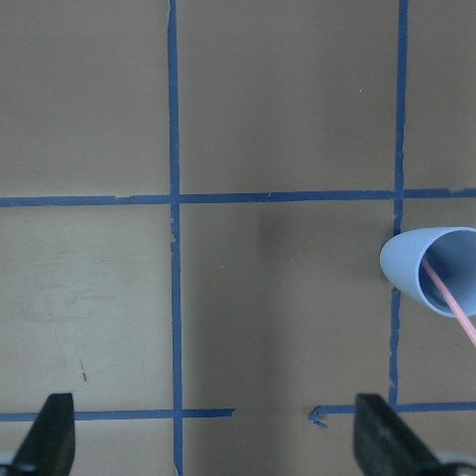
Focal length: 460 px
Question: My fingers vs the cup at 455,250: how far apart, left to right?
Answer: right by 0.265 metres

Question: Measure how far the cup at 455,250 sits above or below the gripper's centerline in the wrist view.
Answer: up by 0.016 metres

Question: What's the distance from my viewpoint to the cup at 455,250?
Answer: approx. 0.454 metres

